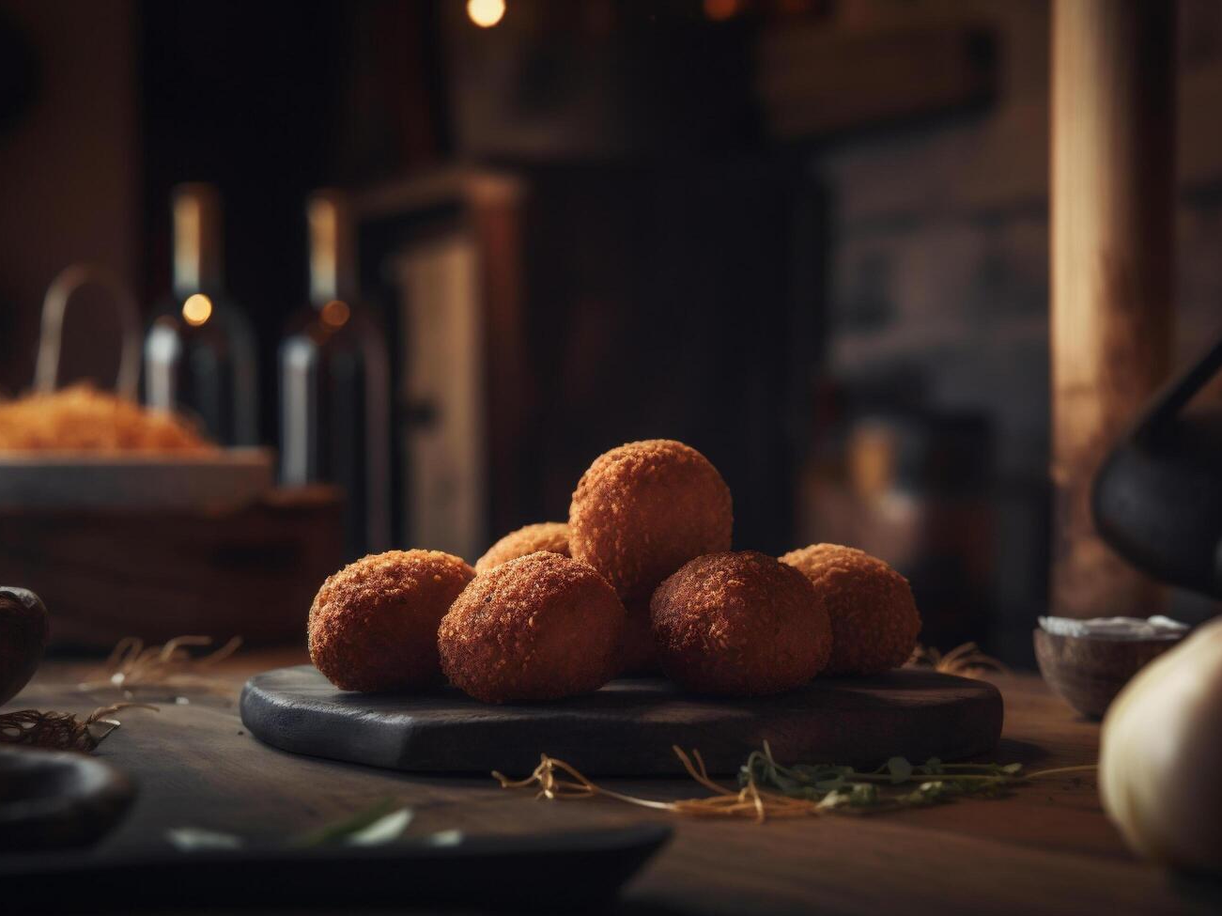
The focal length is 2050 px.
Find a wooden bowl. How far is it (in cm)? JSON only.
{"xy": [1092, 666], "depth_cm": 70.8}
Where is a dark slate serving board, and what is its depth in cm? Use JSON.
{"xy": [627, 721], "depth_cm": 62.3}
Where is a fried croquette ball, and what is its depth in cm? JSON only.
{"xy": [533, 631], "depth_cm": 63.5}
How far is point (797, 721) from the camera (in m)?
0.63
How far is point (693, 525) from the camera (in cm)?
68.8
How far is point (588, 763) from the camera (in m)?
0.62
